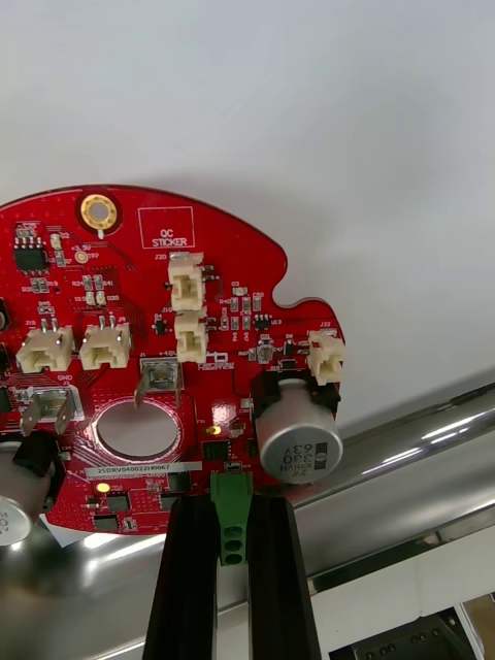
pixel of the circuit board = (134, 339)
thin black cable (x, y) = No thin black cable in view
